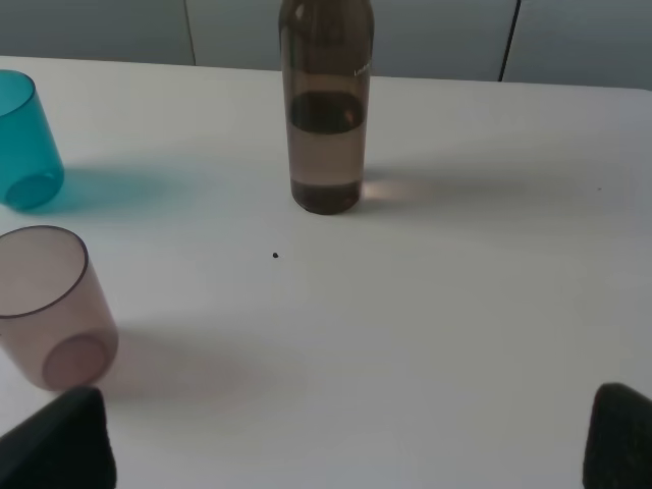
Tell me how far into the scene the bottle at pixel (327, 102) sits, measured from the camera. 17.2 in
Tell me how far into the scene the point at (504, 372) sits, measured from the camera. 16.3 in
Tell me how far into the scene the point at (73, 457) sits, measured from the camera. 4.4 in
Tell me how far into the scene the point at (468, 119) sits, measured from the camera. 23.5 in
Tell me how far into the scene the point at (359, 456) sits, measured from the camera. 14.6 in
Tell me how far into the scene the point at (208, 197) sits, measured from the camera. 20.4 in
